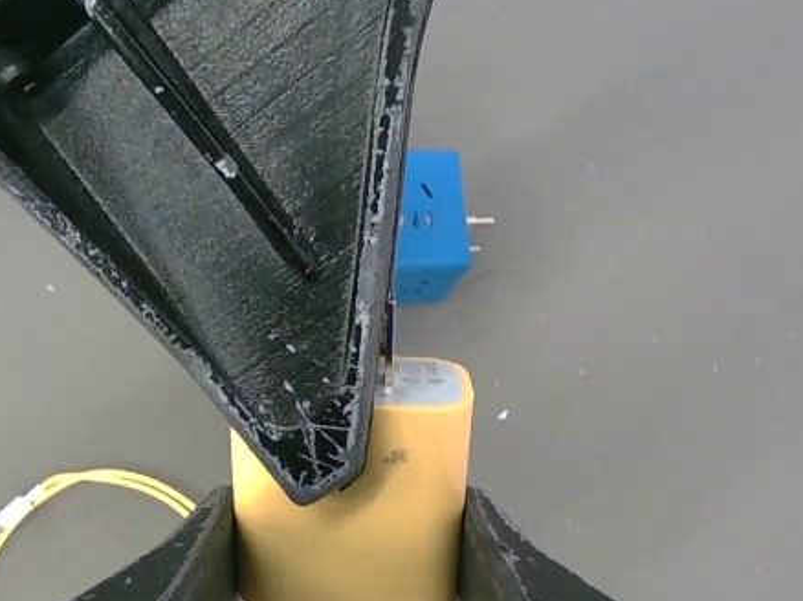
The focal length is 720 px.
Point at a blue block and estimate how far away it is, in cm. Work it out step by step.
Pixel: (428, 228)
Edges: (435, 149), (435, 301)
Size in pixels = 301 − 149 = 152 px
True size ≈ 7.4 cm
Distance from the camera = focal length × true size ÷ size in pixels = 720 × 7.4 ÷ 152 = 35.1 cm
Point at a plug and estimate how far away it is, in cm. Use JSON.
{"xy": [378, 545], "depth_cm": 12.6}
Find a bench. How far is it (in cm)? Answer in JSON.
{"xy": [741, 328], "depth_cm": 41.2}
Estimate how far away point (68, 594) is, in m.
0.335
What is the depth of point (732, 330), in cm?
41.1
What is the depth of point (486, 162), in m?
0.404
